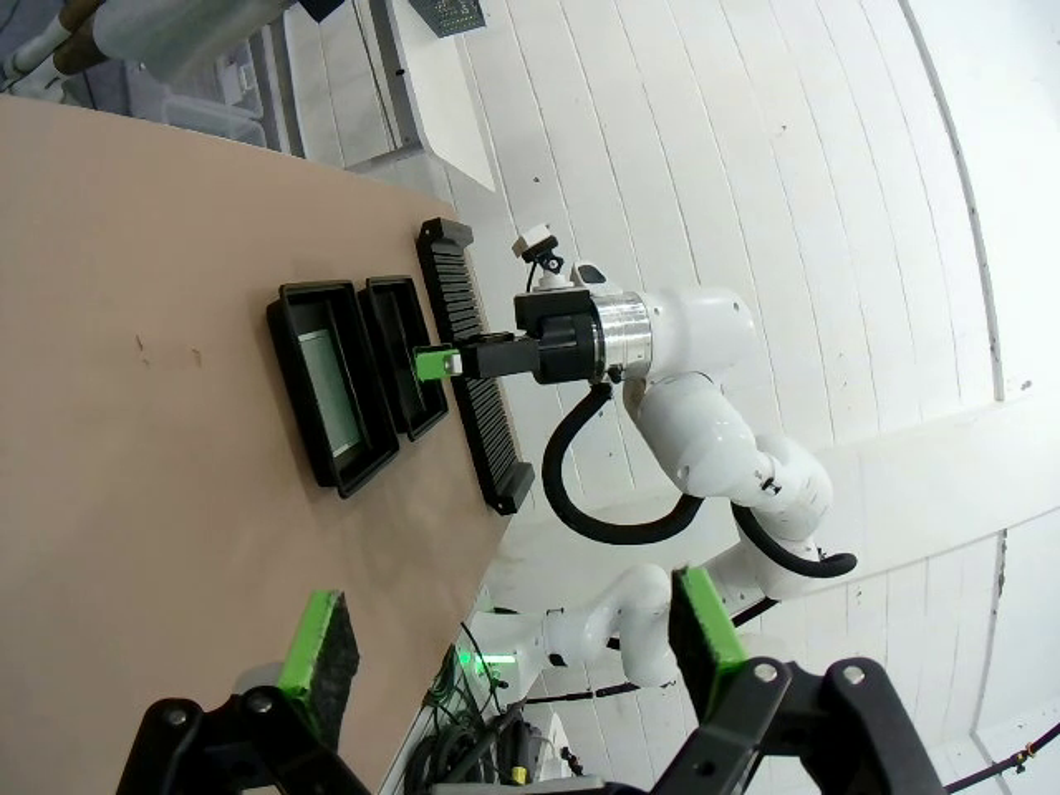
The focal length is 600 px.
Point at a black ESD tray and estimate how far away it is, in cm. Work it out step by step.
Pixel: (315, 318)
Opposite edges: (304, 284), (364, 482)
Size in the image = √((364 − 304)² + (482 − 284)²) = 207 px
Physical size ≈ 18.8 cm
Distance = focal length × physical size ÷ size in the image = 600 × 18.8 ÷ 207 = 54.5 cm
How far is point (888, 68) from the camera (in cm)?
169.0
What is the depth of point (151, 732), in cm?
7.6
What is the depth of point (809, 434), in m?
2.02
